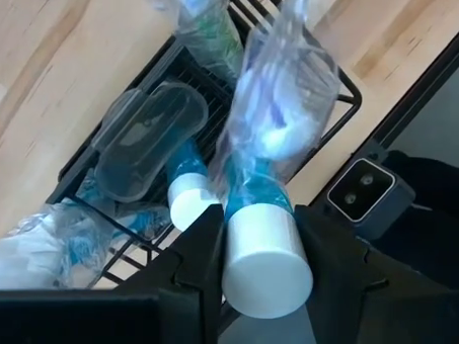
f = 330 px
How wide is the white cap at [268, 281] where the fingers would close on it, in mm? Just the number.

19

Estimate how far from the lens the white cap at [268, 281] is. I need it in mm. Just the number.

79

